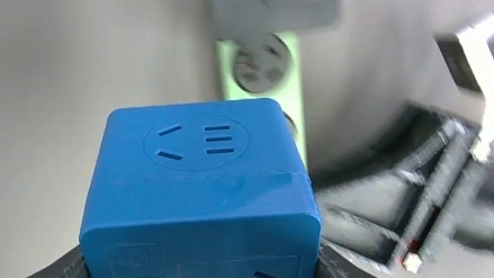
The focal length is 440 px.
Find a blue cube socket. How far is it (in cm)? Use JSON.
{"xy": [203, 224], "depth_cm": 10.5}
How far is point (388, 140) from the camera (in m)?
0.309
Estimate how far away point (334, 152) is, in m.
0.344
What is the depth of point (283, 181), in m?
0.113
